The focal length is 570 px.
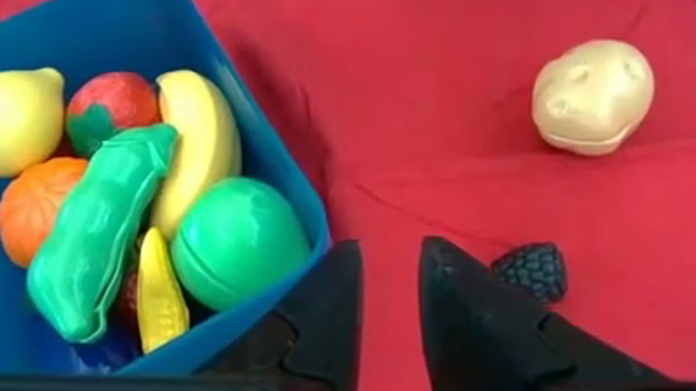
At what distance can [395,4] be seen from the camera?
318 mm

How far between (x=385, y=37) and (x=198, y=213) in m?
0.154

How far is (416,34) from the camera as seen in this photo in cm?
30.3

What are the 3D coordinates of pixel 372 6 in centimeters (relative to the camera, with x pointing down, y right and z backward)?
(-10.7, 1.4, -31.9)

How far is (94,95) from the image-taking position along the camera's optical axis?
24.8cm

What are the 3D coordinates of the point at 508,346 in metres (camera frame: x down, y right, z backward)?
(0.017, 0.018, -0.066)

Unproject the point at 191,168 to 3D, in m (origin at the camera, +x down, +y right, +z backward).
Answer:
(-0.011, -0.065, -0.233)

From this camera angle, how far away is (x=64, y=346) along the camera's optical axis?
0.222 m

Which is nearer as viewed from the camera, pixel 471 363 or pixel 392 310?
pixel 471 363

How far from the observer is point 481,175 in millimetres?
251

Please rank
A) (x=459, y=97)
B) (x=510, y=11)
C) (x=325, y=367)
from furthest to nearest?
(x=510, y=11) > (x=459, y=97) > (x=325, y=367)

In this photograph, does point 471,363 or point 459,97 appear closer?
point 471,363

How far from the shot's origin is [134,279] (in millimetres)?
208

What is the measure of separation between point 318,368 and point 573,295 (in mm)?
181

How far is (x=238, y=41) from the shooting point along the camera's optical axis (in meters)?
0.314

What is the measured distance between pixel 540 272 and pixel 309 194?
9.1 centimetres

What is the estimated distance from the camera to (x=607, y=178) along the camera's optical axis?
0.242m

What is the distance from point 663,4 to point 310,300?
11.48 inches

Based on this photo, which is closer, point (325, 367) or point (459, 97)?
point (325, 367)

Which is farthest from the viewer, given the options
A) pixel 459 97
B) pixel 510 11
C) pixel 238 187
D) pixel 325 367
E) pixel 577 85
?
pixel 510 11

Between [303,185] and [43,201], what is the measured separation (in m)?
0.119

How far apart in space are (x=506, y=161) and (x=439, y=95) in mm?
49

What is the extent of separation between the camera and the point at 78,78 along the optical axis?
10.90 inches
